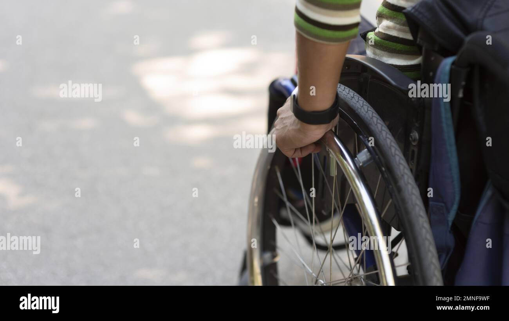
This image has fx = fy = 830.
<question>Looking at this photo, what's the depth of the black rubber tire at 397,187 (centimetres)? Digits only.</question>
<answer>104.6</answer>
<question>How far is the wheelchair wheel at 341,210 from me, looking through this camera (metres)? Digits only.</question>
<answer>1.266</answer>
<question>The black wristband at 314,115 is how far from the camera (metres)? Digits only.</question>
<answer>1.120</answer>
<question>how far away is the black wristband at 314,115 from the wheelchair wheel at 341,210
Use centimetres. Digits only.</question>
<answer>20.8</answer>
